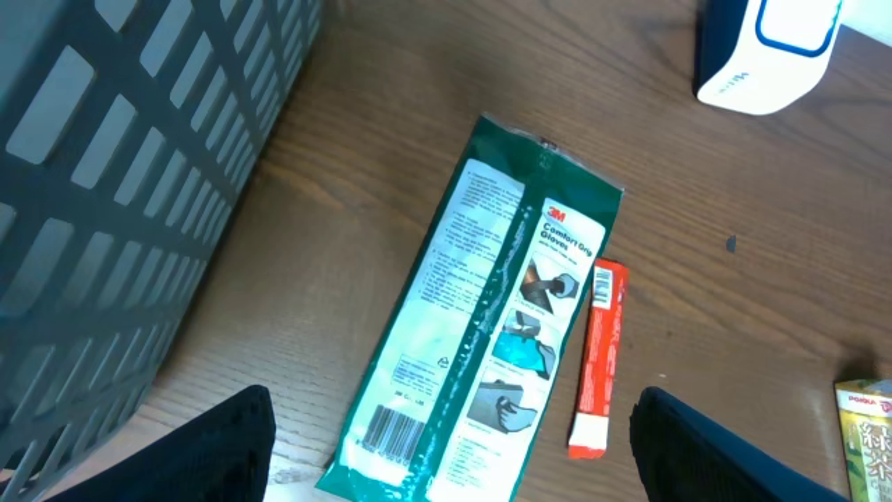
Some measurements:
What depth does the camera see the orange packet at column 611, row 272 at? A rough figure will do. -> 37 cm
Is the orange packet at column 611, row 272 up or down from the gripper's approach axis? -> Down
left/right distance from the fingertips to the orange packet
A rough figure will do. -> Right: 13 cm
